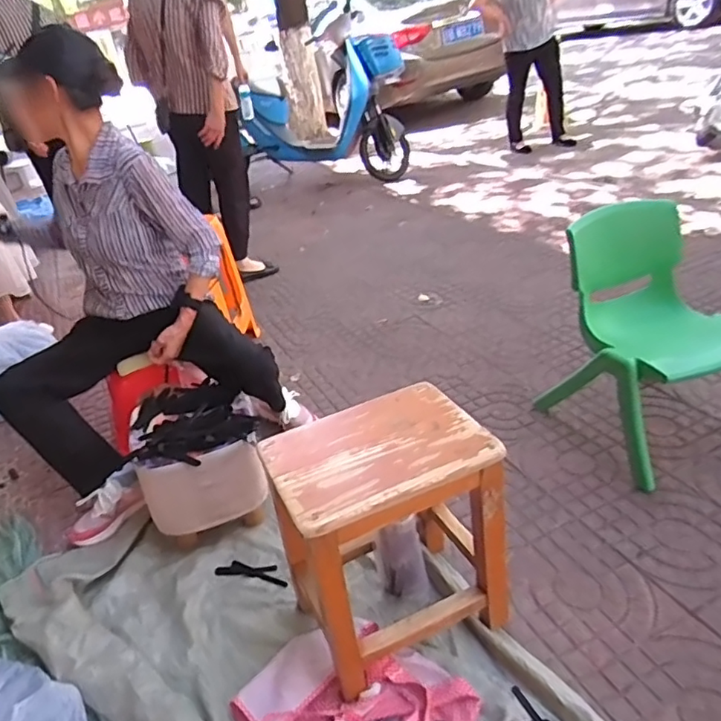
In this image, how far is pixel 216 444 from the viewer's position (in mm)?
1091

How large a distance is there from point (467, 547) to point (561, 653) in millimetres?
207

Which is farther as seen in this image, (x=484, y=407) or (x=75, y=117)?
(x=484, y=407)

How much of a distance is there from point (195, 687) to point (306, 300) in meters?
1.437

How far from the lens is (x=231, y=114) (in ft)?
6.352

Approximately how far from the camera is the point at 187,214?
1225 millimetres

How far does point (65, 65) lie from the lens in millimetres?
1059

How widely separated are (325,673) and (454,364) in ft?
3.085

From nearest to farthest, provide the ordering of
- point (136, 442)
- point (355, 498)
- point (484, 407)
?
point (355, 498), point (136, 442), point (484, 407)

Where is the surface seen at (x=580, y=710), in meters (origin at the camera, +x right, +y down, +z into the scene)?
(0.307, 0.497, 0.866)

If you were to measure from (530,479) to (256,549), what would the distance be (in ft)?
1.960

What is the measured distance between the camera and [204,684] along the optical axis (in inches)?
36.40

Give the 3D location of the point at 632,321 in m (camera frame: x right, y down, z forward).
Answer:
(0.557, -0.083, 1.264)

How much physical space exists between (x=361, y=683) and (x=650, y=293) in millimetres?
947

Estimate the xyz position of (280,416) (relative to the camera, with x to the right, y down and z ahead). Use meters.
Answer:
(-0.211, 0.143, 1.450)

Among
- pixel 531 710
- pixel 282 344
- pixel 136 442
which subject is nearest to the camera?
pixel 531 710

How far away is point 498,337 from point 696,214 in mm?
1116

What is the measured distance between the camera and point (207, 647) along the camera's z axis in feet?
3.226

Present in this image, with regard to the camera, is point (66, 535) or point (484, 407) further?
point (484, 407)

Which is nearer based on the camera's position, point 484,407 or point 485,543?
point 485,543

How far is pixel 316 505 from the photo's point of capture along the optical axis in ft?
2.526

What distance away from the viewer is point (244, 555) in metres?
1.147

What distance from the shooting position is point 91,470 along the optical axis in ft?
4.017
